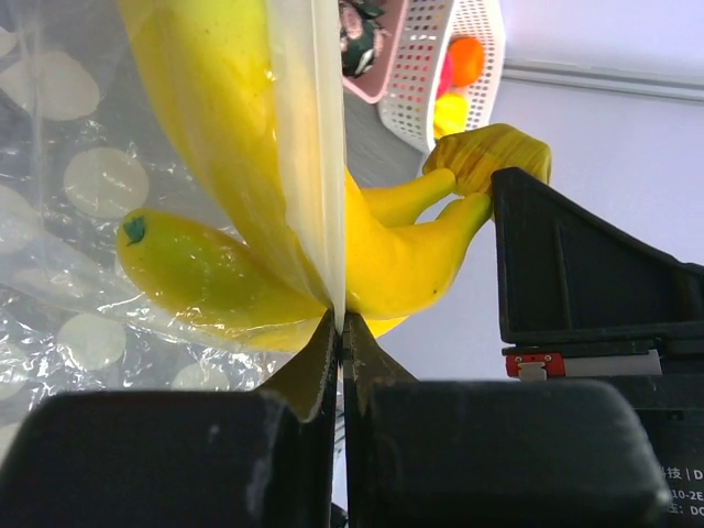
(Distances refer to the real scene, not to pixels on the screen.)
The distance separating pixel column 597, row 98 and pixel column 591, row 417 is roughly 877 mm.
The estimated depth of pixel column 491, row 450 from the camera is 31 mm.
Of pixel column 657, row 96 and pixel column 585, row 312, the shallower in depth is pixel column 585, row 312.
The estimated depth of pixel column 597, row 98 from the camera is 746 mm.
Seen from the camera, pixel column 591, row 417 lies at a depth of 33 mm.
